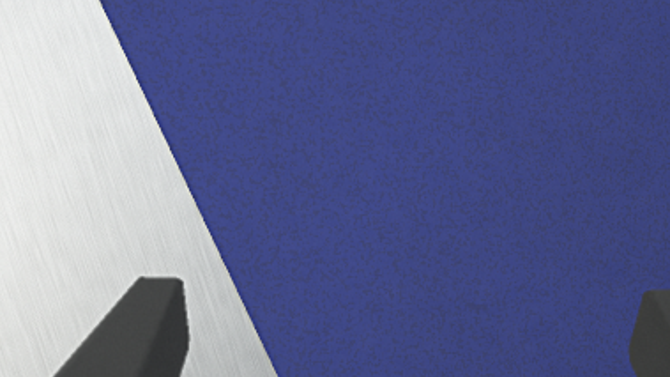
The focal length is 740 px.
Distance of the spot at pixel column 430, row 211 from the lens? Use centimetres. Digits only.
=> 37.8
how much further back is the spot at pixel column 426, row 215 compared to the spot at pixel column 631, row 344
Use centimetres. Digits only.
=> 26.0
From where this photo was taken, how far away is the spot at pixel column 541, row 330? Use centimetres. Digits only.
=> 38.8
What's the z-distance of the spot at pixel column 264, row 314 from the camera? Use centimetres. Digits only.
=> 34.8
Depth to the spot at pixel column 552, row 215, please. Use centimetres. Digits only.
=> 39.7
